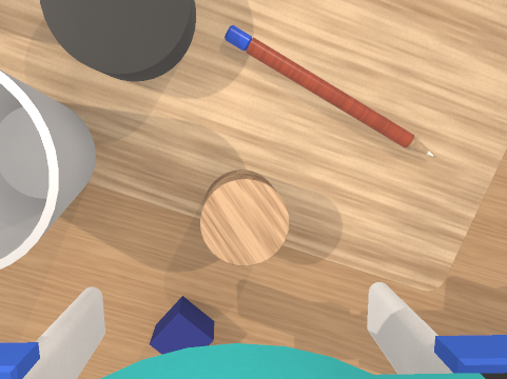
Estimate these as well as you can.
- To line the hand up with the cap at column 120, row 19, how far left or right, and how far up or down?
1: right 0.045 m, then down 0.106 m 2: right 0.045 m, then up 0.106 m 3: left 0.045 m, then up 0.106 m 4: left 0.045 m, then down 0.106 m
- 3
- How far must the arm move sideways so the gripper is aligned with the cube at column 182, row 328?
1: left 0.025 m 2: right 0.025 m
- 1
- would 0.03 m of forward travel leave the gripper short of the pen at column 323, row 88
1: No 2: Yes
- 2
